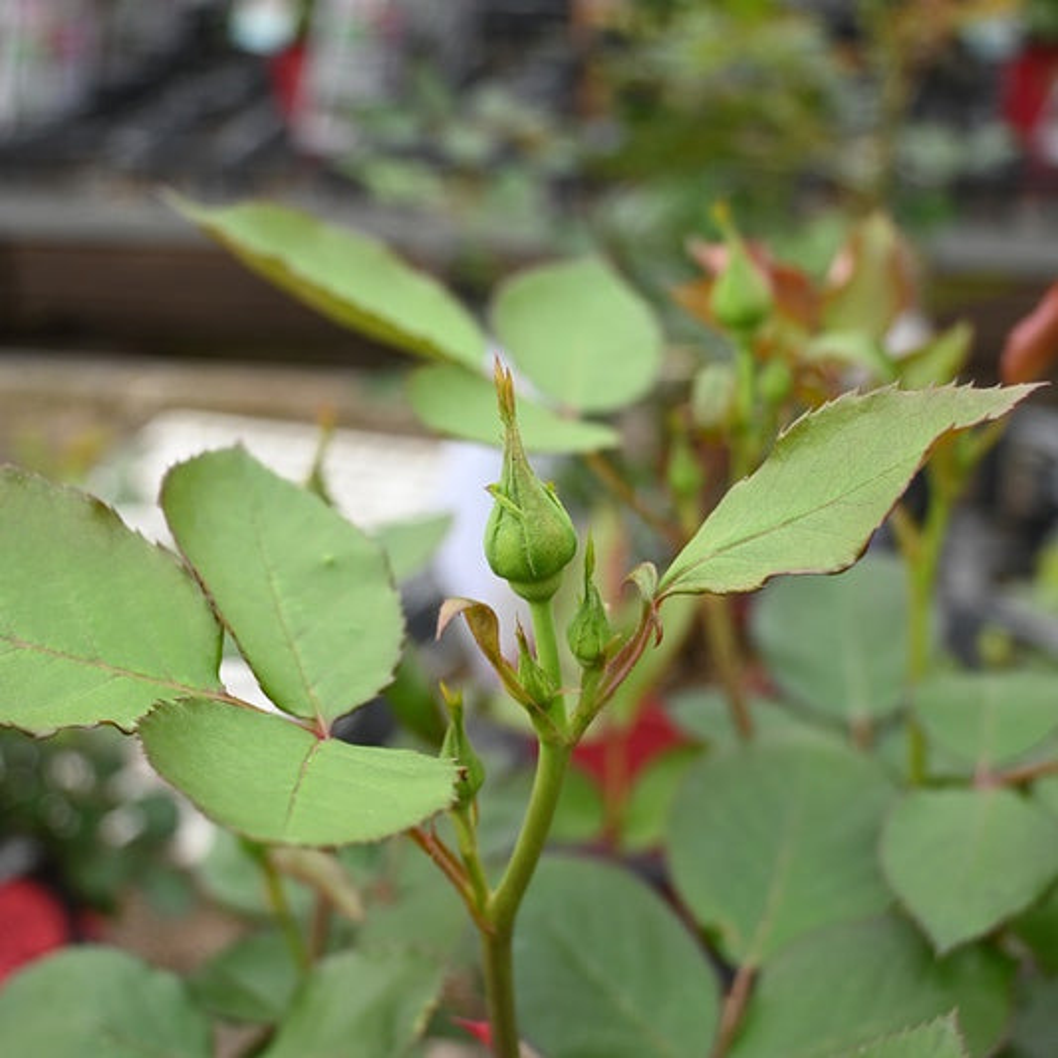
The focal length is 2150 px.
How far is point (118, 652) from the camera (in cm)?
29.4
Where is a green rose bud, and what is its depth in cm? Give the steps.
Pixel: (525, 517)
Edge pixels: (497, 364), (538, 600)
Span in pixels = √((538 − 497)² + (600 − 364)²) = 240 px
True span ≈ 3.2 cm
Depth = focal length × true span ÷ span in pixels = 2150 × 3.2 ÷ 240 = 28.7 cm
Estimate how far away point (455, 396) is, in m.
0.370
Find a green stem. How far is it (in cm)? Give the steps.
Pixel: (922, 600)
Edge pixels: (910, 779), (933, 473)
Span in pixels = √((933 − 910)² + (779 − 473)²) = 307 px
True span ≈ 5.6 cm
Depth = focal length × true span ÷ span in pixels = 2150 × 5.6 ÷ 307 = 39.2 cm
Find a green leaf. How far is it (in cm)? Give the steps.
Pixel: (824, 485)
Edge pixels: (661, 592), (1023, 386)
Span in pixels = √((1023 − 661)² + (592 − 386)²) = 417 px
True span ≈ 5.5 cm
Depth = focal length × true span ÷ span in pixels = 2150 × 5.5 ÷ 417 = 28.4 cm
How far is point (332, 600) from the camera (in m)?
0.314
